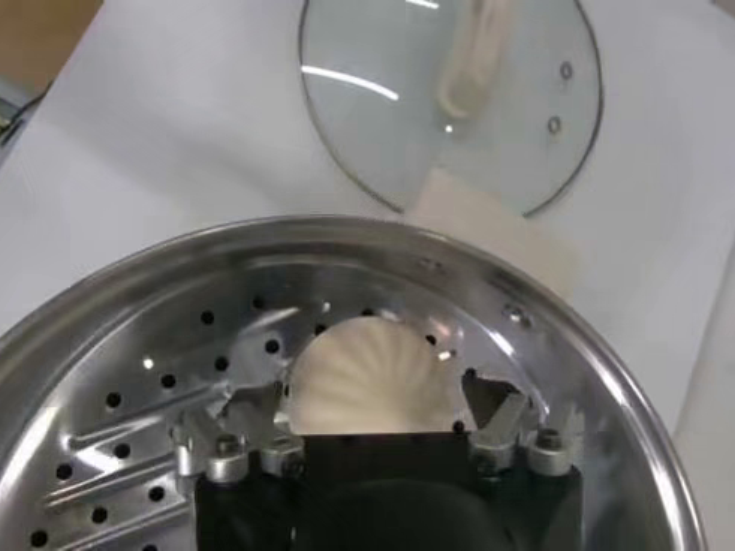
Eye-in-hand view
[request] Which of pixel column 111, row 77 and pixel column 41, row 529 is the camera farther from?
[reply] pixel column 111, row 77
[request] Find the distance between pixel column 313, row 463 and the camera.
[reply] 14.9 centimetres
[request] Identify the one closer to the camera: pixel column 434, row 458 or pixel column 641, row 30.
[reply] pixel column 434, row 458
